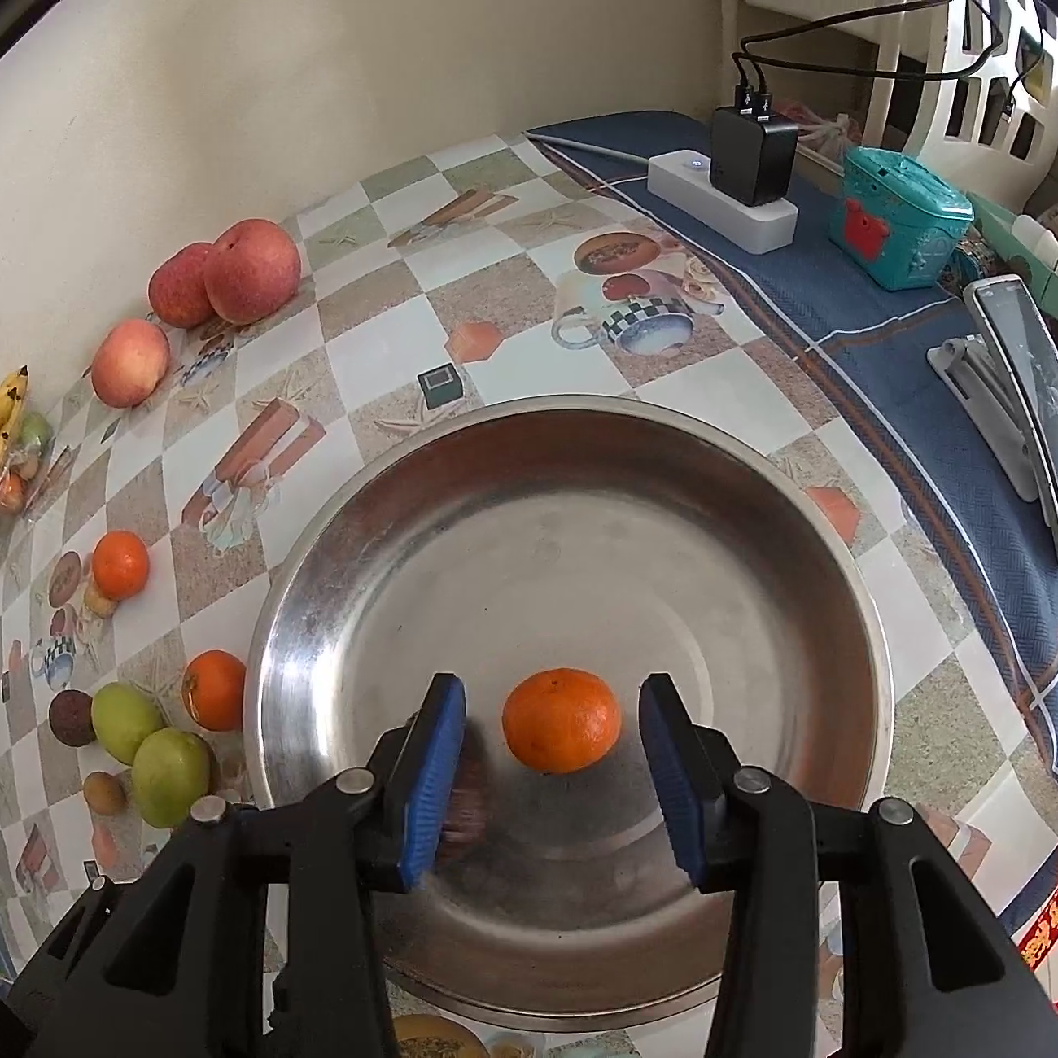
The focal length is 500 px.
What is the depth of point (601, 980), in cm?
12.2
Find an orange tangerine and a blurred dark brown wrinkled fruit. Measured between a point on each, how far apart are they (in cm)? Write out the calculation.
Orange tangerine: at (560, 720), depth ≈ 13.5 cm
Blurred dark brown wrinkled fruit: at (469, 793), depth ≈ 17.0 cm
Gap in the image plane ≈ 5.3 cm
Depth gap = 17.0 - 13.5 = 3.5 cm
Total distance = √(gap in the image plane² + depth gap²) = √(5.3² + 3.5²) = 6.4 cm
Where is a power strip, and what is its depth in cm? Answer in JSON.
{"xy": [720, 198], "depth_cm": 24.8}
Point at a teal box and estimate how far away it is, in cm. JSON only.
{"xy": [903, 216], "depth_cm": 19.0}
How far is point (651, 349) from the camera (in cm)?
23.1
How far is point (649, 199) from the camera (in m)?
0.292
